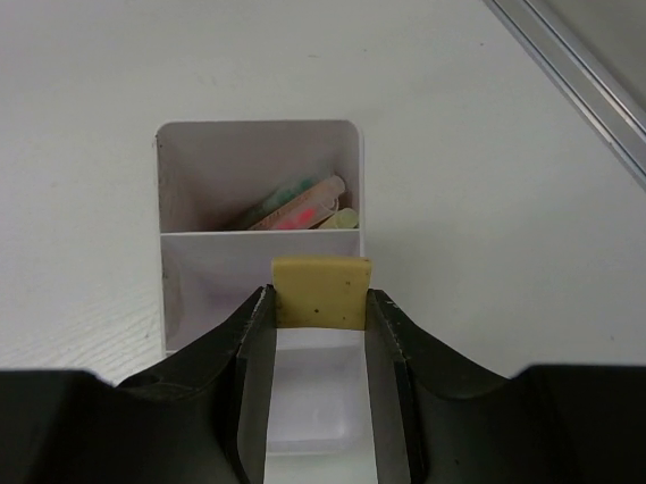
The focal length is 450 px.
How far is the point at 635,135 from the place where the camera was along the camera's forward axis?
384 mm

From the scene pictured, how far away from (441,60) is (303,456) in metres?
0.332

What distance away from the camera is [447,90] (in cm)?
37.7

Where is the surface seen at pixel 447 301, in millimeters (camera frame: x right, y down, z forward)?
(87, 41, 312)

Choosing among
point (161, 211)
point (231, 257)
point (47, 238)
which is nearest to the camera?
point (161, 211)

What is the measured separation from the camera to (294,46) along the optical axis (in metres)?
0.388

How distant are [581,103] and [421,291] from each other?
230 millimetres

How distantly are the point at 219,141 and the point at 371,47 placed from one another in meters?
0.235

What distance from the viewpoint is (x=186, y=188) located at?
0.783 ft

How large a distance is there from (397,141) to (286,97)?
9.9cm

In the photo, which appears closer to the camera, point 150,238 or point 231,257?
point 231,257

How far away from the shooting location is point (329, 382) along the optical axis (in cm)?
28.6

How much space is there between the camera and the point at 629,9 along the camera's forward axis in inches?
16.33

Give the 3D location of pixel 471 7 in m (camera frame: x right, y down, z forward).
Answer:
(0.139, -0.219, 0.413)

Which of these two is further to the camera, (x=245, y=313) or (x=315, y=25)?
(x=315, y=25)

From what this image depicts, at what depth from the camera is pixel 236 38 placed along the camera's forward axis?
15.32 inches

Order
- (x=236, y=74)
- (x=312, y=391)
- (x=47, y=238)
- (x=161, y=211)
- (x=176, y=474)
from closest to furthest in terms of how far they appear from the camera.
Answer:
(x=176, y=474) → (x=161, y=211) → (x=312, y=391) → (x=47, y=238) → (x=236, y=74)

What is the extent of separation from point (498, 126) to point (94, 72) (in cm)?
34.0

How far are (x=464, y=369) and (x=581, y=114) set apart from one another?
0.378 meters

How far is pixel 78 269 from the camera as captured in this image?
1.015ft

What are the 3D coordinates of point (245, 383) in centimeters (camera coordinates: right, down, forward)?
(-1.6, 2.9, 9.1)

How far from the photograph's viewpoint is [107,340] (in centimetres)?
29.3

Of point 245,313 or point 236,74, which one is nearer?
point 245,313
